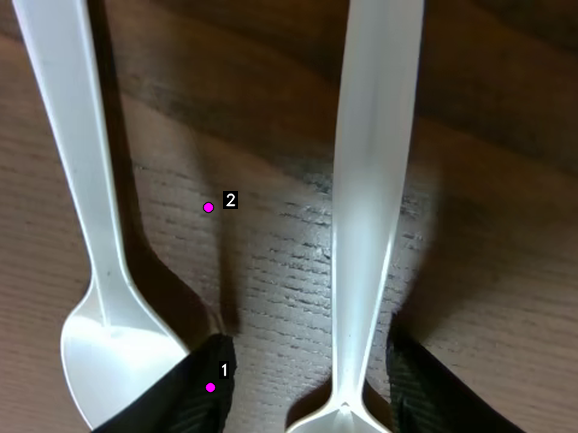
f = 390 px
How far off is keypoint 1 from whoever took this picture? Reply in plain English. Its depth is about 3.0 inches.
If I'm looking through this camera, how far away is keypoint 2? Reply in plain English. Estimated at 3.0 inches.
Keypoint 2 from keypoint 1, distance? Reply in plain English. My estimate is 1.4 inches.
